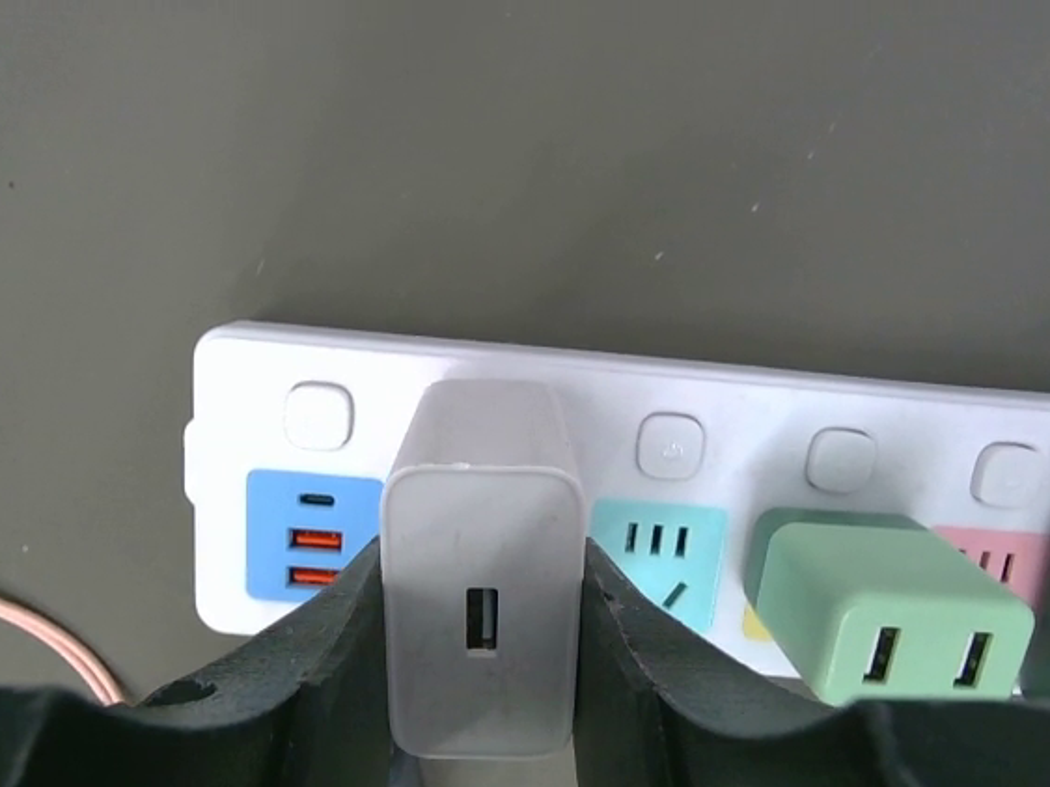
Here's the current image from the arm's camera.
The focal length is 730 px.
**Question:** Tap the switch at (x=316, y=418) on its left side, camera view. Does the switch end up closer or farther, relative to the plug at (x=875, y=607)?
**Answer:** closer

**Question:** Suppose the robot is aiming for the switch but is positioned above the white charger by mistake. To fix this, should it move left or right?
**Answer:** left

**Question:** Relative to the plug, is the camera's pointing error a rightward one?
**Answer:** no

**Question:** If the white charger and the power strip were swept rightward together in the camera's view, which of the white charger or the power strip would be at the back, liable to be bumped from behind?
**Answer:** the white charger

